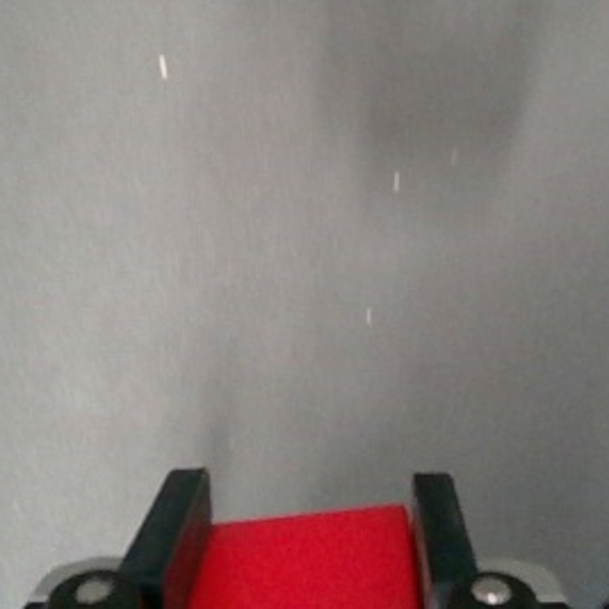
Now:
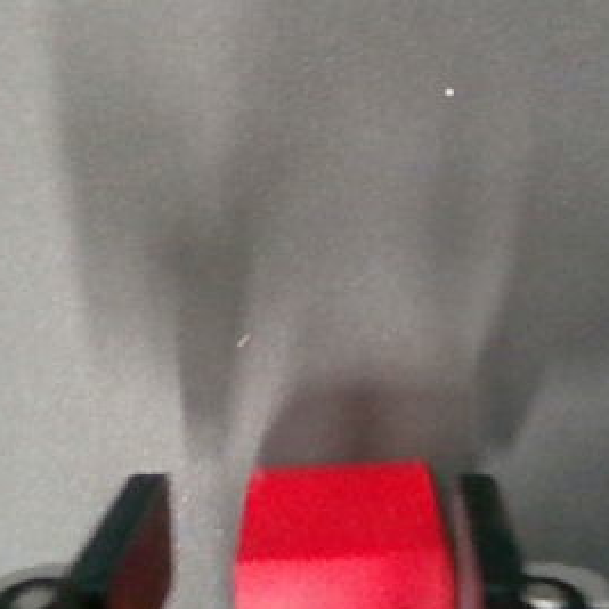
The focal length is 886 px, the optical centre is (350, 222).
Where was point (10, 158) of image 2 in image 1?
[89, 330]
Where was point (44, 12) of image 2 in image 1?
[119, 251]
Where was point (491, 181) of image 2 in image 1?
[382, 358]
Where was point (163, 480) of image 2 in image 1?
on the gripper
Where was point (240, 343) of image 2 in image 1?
[223, 439]
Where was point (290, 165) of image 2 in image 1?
[262, 343]
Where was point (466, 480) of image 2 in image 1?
on the gripper
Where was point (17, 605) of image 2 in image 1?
on the gripper
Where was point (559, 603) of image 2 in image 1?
on the gripper
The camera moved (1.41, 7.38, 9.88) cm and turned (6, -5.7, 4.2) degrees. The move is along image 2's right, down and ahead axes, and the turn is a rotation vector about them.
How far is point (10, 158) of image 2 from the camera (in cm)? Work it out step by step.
Match in image 1: (89, 330)
Lens distortion: small
Corrected for the turn = (89, 330) rotated by (-6, 5.7, -4.2) degrees = (190, 438)
Shift in y = 438 − 158 = 280 px
Pixels from centre = 438 − 222 = 216 px
Depth = (focal length × move down − pixels from centre × move ahead) / shift = (886 × 7.38 − 216 × 9.88) / 280 = (6538.68 − 2134.08) / 280 = 4404.6 / 280 = 15.7 cm
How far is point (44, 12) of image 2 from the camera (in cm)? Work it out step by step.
Match in image 1: (119, 251)
Lens distortion: small
Corrected for the turn = (119, 251) rotated by (-6, 5.7, -4.2) degrees = (215, 357)
Shift in y = 357 − 12 = 345 px
Pixels from centre = 357 − 222 = 135 px
Depth = (focal length × move down − pixels from centre × move ahead) / shift = (886 × 7.38 − 135 × 9.88) / 345 = (6538.68 − 1333.8) / 345 = 5204.88 / 345 = 15.1 cm
